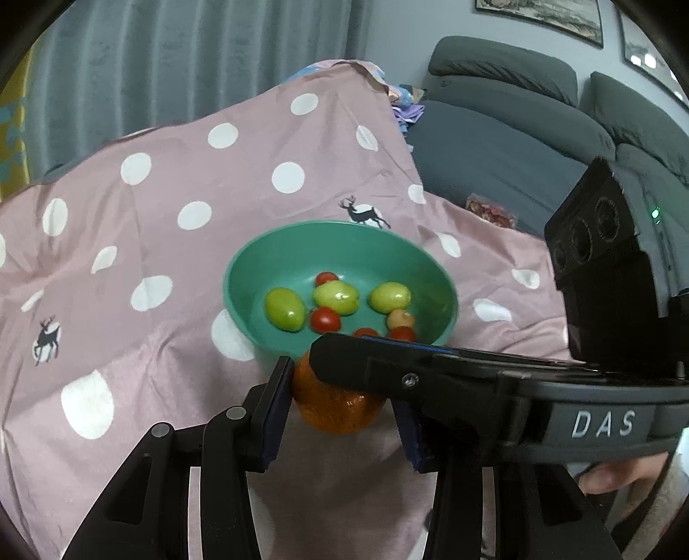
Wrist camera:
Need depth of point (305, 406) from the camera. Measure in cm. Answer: It's 10.0 cm away.
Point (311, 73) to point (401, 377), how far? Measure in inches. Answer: Approximately 27.1 in.
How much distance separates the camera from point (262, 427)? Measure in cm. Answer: It's roughly 7.2 cm from the lens.
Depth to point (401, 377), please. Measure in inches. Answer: Looks like 2.8 in.
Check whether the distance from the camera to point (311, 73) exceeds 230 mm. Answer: yes
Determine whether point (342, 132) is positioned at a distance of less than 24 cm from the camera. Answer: no
